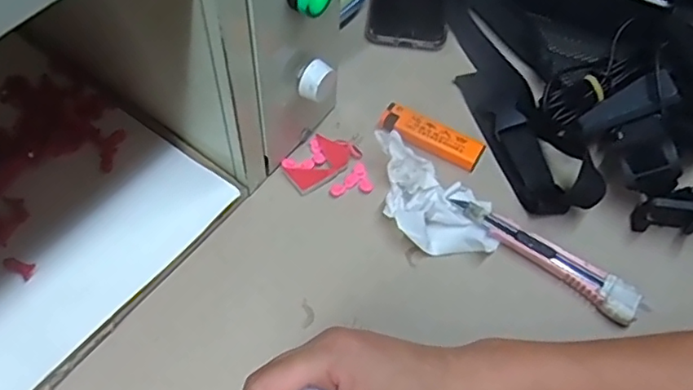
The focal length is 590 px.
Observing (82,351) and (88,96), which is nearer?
(82,351)

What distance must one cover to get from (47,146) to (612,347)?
39.2cm

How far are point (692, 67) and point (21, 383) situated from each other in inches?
19.53

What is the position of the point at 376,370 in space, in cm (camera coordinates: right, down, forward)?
(1.4, 8.2, 27.1)

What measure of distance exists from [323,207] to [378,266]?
0.06 meters

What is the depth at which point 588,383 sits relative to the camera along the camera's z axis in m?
0.30

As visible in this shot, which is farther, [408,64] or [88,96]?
[408,64]

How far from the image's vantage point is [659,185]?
40.6cm

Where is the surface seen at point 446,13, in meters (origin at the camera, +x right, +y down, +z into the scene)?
(0.089, -0.162, 0.542)

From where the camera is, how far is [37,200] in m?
0.40

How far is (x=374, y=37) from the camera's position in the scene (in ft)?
1.72

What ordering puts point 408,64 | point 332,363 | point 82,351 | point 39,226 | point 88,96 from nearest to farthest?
point 332,363 < point 82,351 < point 39,226 < point 88,96 < point 408,64

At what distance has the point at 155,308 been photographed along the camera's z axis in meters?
0.37

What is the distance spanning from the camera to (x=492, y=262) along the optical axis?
0.41 m

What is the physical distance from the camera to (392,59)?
0.51m

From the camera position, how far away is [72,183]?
409 millimetres

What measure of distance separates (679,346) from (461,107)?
0.24m

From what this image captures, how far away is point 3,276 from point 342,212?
228 millimetres

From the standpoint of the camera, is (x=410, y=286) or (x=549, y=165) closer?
(x=410, y=286)

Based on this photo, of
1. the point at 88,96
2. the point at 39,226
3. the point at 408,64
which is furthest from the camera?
the point at 408,64

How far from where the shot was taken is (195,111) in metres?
0.39

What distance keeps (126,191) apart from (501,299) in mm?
270

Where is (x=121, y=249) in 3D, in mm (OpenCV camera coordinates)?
(-152, 37, 389)
